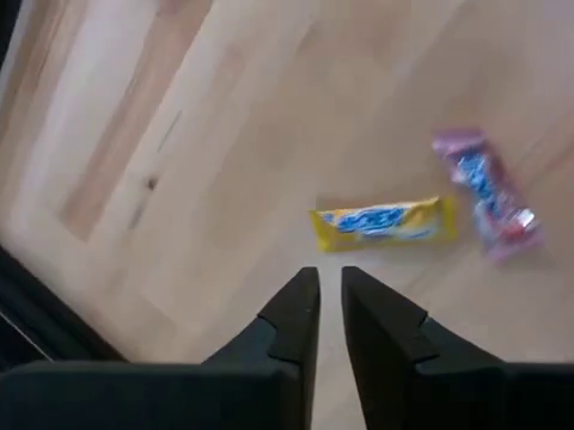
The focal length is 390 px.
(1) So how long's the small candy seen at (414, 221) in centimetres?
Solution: 6.2
